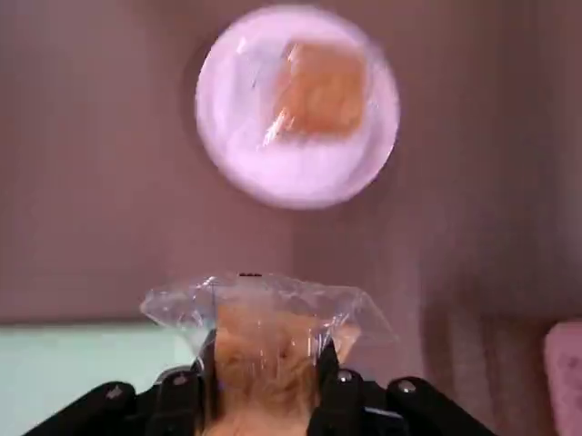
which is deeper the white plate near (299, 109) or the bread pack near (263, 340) The white plate, by depth.
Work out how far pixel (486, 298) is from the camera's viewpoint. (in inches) Roughly 13.9 in from the viewpoint.
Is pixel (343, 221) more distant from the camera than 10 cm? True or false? true
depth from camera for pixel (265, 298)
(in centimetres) Roughly 15.6 cm.
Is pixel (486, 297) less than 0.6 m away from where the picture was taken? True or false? true
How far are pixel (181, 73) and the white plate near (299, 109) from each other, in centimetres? Straight line: 11.4 cm.
